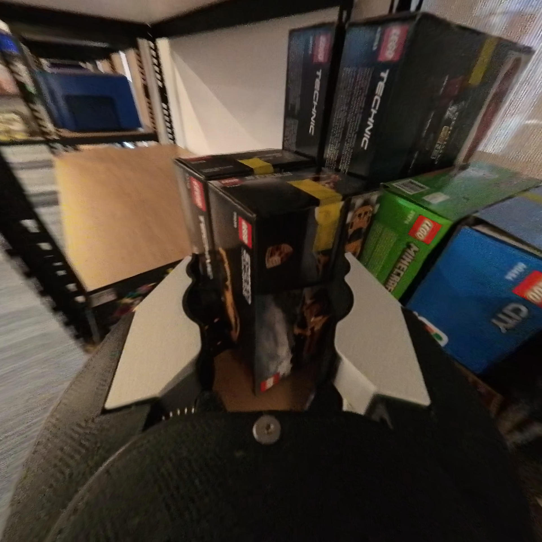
Compute the norm of the vector from pixel (x=250, y=83) to pixel (x=38, y=77).
(A) 71.4 centimetres (B) 155.0 centimetres
B
Estimate how far from the lens pixel (x=203, y=371) is.
(A) 2.5 centimetres (B) 12.4 centimetres (C) 7.3 centimetres (D) 4.3 centimetres
C
Which is farther out, pixel (x=250, y=83) or pixel (x=521, y=266)?
(A) pixel (x=521, y=266) (B) pixel (x=250, y=83)
B
distance pixel (x=38, y=260) and pixel (x=192, y=111)
(A) 182.5 centimetres (B) 119.6 centimetres (C) 78.4 centimetres (D) 278.6 centimetres
B
camera to pixel (x=192, y=111) distance pls
(A) 230.8 centimetres (B) 461.4 centimetres (C) 115.4 centimetres
C
For pixel (x=38, y=77) and pixel (x=38, y=260), whose distance to the camera is larger?
(A) pixel (x=38, y=77) (B) pixel (x=38, y=260)
A
